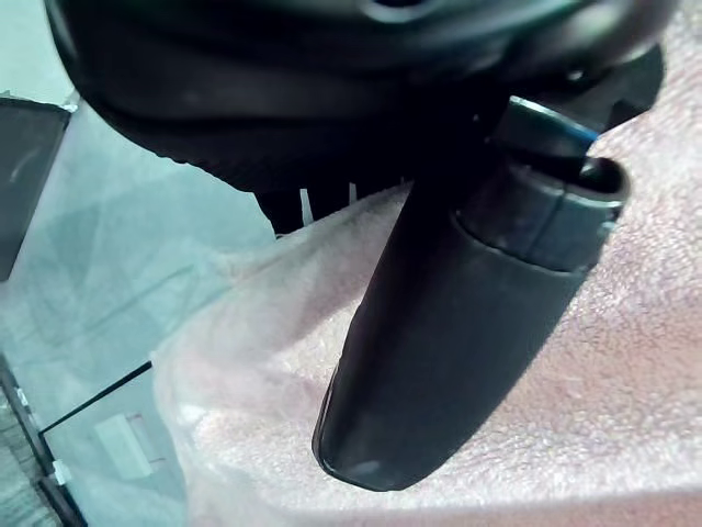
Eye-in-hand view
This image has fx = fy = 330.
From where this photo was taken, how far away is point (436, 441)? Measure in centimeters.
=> I'd say 8 cm.
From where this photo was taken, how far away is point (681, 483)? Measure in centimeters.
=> I'd say 8 cm.
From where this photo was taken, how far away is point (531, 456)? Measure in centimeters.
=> I'd say 10 cm.
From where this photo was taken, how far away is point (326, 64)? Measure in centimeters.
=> I'd say 5 cm.
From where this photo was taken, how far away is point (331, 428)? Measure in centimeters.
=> I'd say 8 cm.
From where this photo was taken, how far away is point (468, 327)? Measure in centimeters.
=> I'd say 6 cm.
